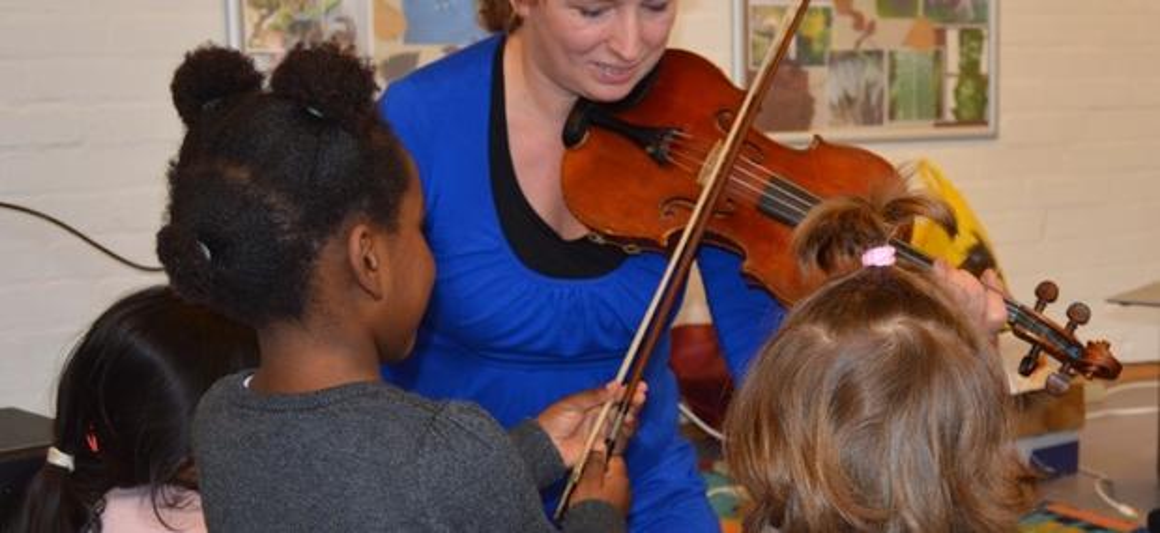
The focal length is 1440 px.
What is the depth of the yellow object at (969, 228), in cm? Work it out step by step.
Edges: (921, 158), (1003, 281)
Actual size ≈ 31.4 cm
Size in pixels = √((1003 − 921)² + (281 − 158)²) = 148 px
Distance = focal length × actual size ÷ size in pixels = 1440 × 31.4 ÷ 148 = 305.5 cm
